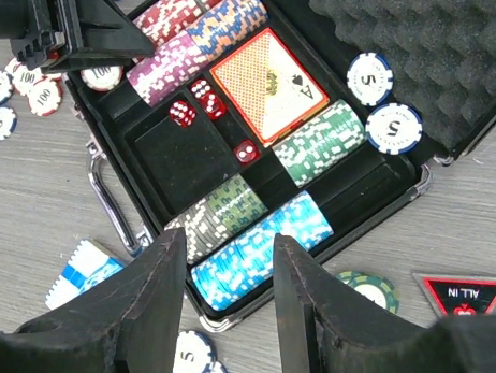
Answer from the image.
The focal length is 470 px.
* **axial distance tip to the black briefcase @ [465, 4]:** 15.8 centimeters.
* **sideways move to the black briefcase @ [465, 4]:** Right: 12.9 centimeters.
